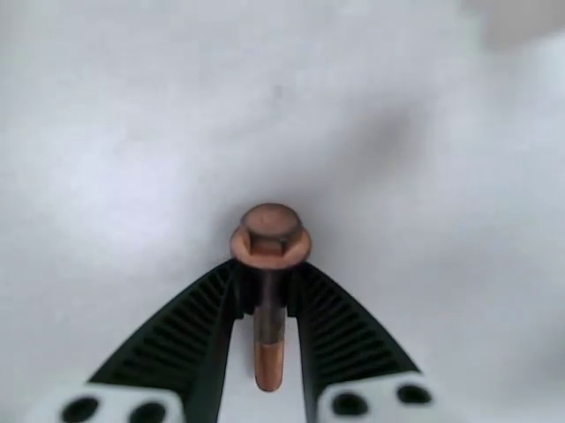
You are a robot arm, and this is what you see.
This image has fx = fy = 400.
> How much distance separates the camera from the copper bolt @ (269, 242) (millimetres)? Number only.
117
> Report the depth value at the spot at (403, 19). In millimetres, please. Number only.
105
> Which is the more distant of the spot at (234, 357) and the spot at (247, 92)?
spot at (234, 357)
> What's the depth to the spot at (214, 299) (millimetres)? Number only.
109
> How much more distant from the viewpoint is the spot at (80, 243) than the spot at (322, 63) (millimetres)? Number only.
23
